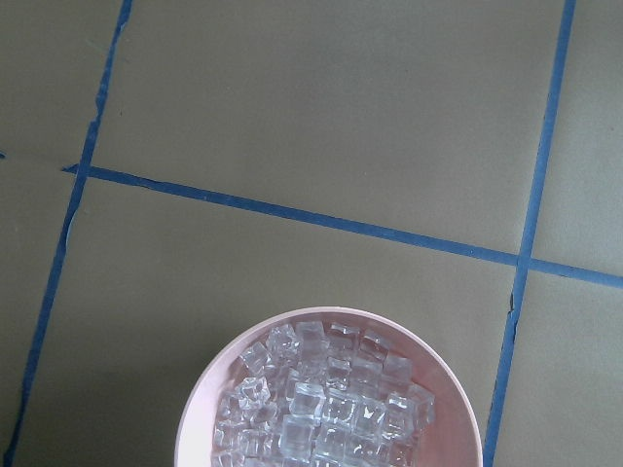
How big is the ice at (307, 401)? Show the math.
Actual size ~ 2.5 cm
Opposite edges: (303, 416), (313, 384)
Apparent size = sqrt((313 - 303)**2 + (416 - 384)**2) = 34 px
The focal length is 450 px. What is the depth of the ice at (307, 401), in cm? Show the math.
Distance = focal length * actual size / apparent size = 450 * 2.5 / 34 = 33.1 cm
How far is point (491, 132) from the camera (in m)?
0.409
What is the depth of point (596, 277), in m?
0.399
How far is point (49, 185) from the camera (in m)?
0.410
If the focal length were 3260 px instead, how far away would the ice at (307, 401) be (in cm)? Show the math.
Distance = focal length * actual size / apparent size = 3260 * 2.5 / 34 = 239.7 cm
